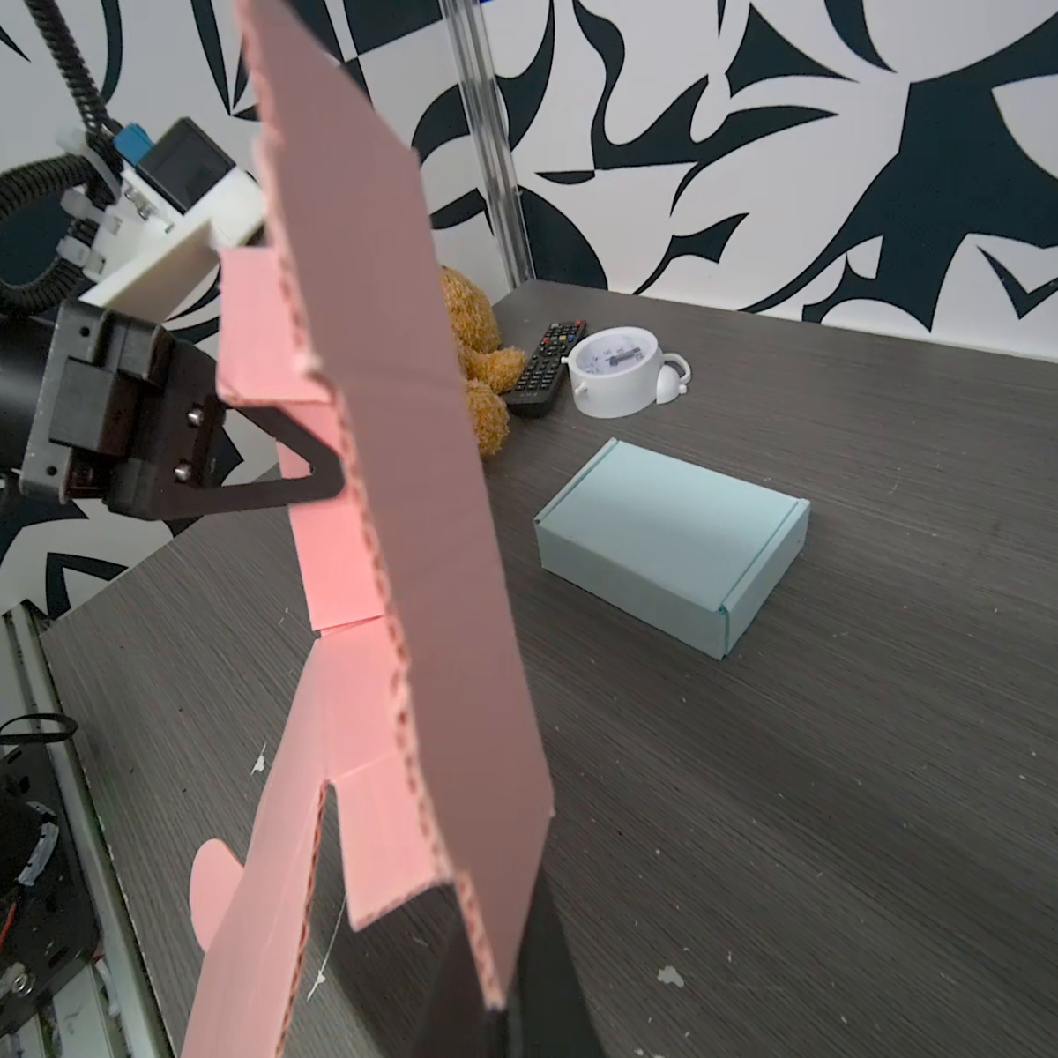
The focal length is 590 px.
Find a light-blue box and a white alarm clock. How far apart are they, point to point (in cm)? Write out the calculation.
Light-blue box: at (669, 538), depth ≈ 38.6 cm
White alarm clock: at (622, 372), depth ≈ 56.2 cm
Offset in the image plane ≈ 14.7 cm
Depth offset = 56.2 − 38.6 = 17.6 cm
Distance = √(offset in the image plane² + depth offset²) = √(14.7² + 17.6²) = 22.9 cm
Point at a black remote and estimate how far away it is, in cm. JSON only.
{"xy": [534, 394], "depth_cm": 59.1}
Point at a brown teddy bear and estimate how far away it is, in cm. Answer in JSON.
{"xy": [469, 302], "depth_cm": 65.0}
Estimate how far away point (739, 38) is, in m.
0.538
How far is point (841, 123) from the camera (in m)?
0.516
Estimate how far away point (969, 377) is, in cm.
47.6
